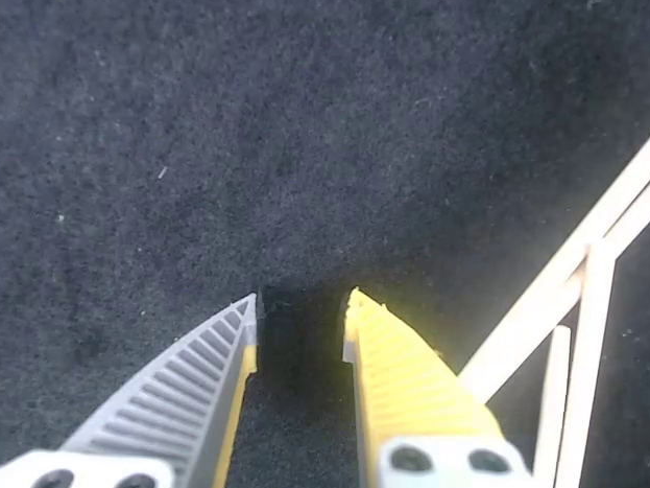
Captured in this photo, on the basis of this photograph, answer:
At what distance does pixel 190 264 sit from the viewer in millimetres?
118

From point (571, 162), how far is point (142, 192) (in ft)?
0.338

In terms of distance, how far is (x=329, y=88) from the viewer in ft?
0.354

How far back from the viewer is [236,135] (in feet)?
0.360

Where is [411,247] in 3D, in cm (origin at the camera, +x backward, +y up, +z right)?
(-12.0, -0.1, 2.2)

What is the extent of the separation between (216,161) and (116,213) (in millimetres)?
28

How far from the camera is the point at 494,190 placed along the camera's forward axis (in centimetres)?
11.7

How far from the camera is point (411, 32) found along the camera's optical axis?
106 mm

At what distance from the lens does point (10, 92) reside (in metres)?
0.105

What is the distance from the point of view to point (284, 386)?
0.129m

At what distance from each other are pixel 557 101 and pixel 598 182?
0.023m

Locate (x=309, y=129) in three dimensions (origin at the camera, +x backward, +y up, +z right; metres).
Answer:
(-0.110, 0.027, -0.004)

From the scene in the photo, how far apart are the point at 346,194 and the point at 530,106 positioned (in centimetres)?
4.7

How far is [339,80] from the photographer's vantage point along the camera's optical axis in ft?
0.353

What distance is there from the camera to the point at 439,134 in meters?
0.112

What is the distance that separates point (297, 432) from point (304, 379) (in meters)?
0.016

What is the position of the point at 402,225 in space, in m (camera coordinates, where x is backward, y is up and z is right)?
(-0.118, 0.005, 0.019)

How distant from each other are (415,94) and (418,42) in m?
0.011
